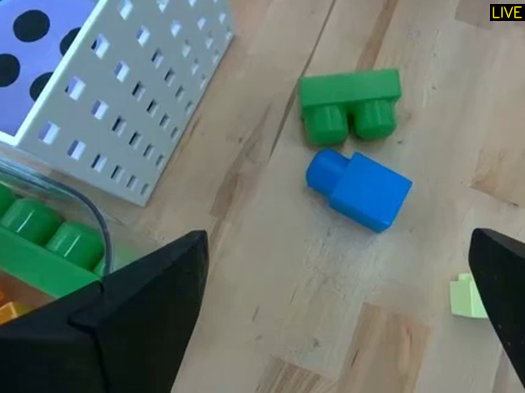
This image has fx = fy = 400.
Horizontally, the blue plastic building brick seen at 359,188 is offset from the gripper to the right.
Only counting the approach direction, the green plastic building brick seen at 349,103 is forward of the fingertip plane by 15.0 centimetres.
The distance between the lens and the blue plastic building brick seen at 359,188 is 22.9 centimetres.
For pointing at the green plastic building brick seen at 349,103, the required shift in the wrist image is up.
